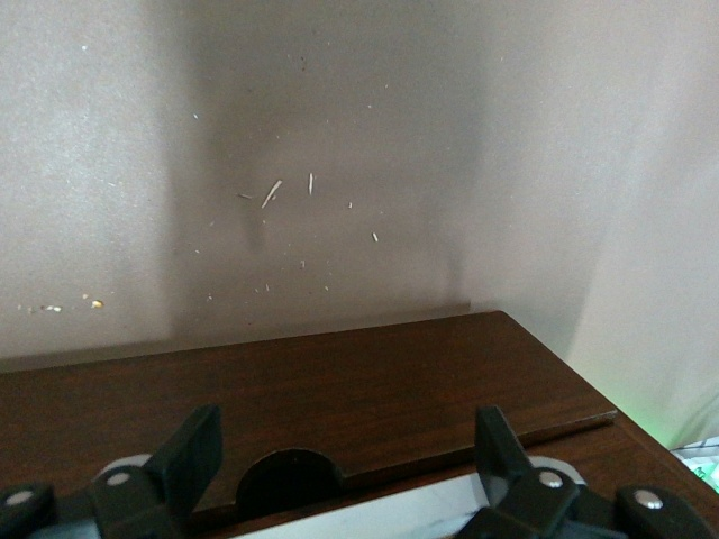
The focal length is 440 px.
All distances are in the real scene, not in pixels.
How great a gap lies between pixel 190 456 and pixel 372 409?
9.3 cm

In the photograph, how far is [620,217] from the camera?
31.2 centimetres

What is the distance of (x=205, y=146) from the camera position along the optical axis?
20.7 cm

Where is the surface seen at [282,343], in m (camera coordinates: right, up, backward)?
(-0.046, -0.039, -0.249)

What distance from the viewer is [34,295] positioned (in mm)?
211

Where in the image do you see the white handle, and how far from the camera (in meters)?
(371, 514), 0.138 meters

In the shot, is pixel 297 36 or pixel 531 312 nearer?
pixel 297 36

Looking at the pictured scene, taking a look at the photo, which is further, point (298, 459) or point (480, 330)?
point (480, 330)

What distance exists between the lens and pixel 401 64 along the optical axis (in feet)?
0.719

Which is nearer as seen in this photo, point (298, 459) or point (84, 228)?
point (298, 459)

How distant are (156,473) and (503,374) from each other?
17.3 cm

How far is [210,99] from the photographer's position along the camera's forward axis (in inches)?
7.83

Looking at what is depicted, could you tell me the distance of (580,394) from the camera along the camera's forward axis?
0.706 ft

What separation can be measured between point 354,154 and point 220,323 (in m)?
0.121

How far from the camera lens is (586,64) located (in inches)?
9.91

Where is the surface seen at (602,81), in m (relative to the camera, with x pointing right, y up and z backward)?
(0.144, 0.116, -0.260)

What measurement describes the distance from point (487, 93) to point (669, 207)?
7.40 inches

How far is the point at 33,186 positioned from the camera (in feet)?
0.628
